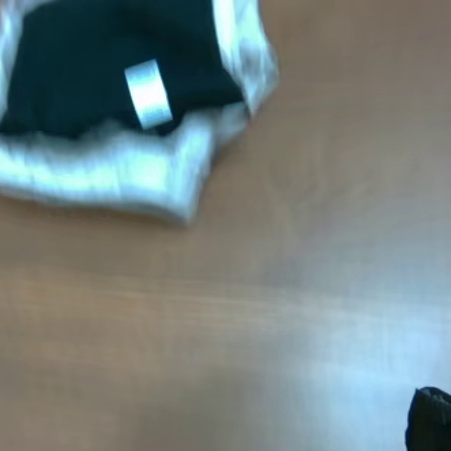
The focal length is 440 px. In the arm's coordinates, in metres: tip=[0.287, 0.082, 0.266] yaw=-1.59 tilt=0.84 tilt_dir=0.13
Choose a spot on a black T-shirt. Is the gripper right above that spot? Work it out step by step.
Black T-shirt: at (90, 61)
Going straight down, the gripper lands at: (254, 413)
Gap right in the image ~ -0.115 m
Gap up in the image ~ 0.256 m
Image right, in the arm's axes = (cos(yaw), sin(yaw)) = (cos(-1.59), sin(-1.59)) = (-0.019, -1.000)
Image up, in the arm's axes = (-sin(yaw), cos(yaw)) = (1.000, -0.019)
Move = gap right * image right + gap up * image up = -0.115 * (-0.019, -1.000) + 0.256 * (1.000, -0.019) = (0.258, 0.110) m
New position = tip + move = (0.287, 0.082) + (0.258, 0.110) = (0.545, 0.192) m
Distance to move = sqrt(0.258**2 + 0.110**2) = 0.280 m
Lined up (within 0.02 m)? 0.280 >= 0.02, so no
